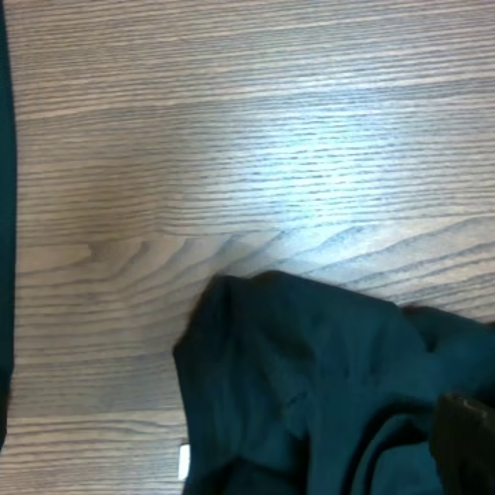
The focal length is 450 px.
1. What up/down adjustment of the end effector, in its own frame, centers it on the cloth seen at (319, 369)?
134 millimeters down
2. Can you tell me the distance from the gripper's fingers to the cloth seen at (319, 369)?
222 millimeters
